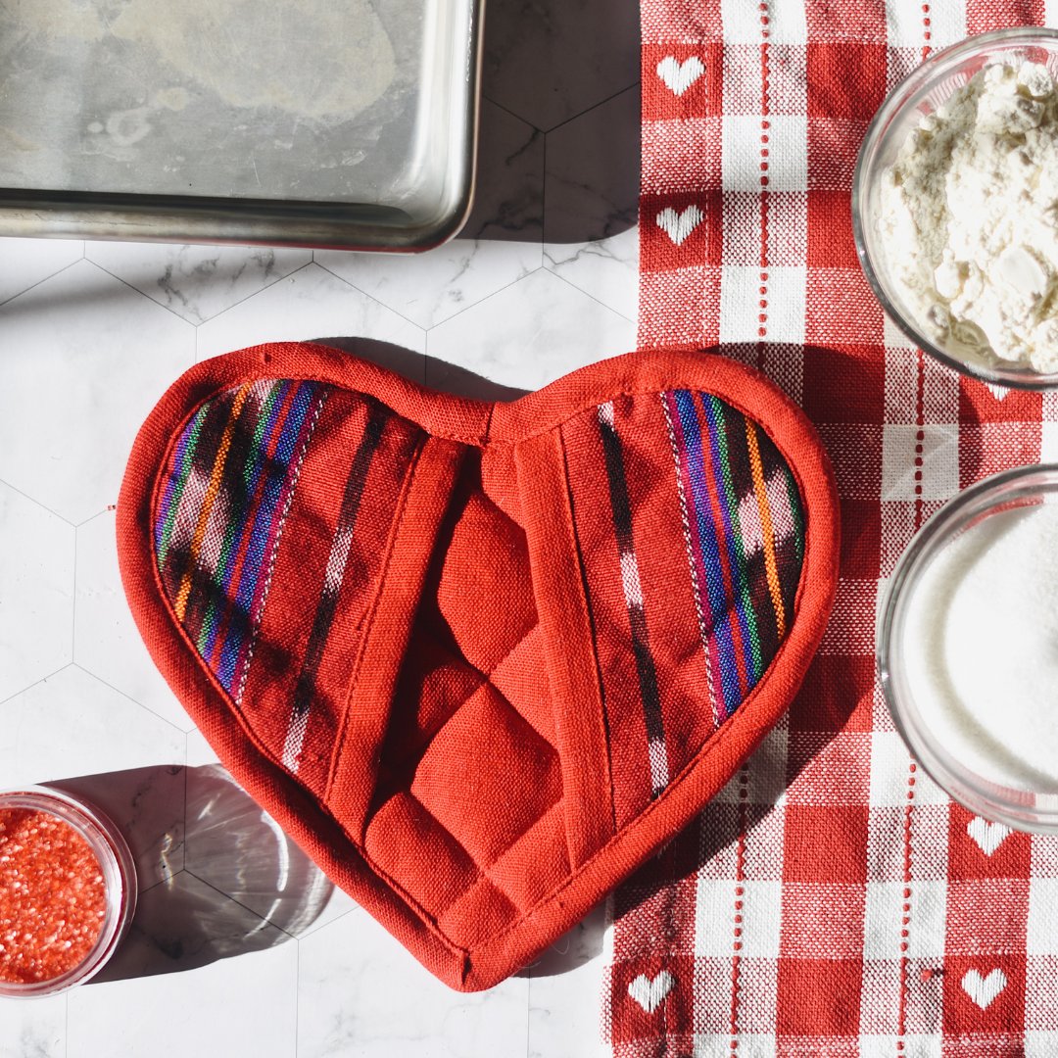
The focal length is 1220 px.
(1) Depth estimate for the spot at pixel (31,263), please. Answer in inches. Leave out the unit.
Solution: 14.5
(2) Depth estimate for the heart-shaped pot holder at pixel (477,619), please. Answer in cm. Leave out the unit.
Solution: 34.5
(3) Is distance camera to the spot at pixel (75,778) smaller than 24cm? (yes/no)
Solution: No
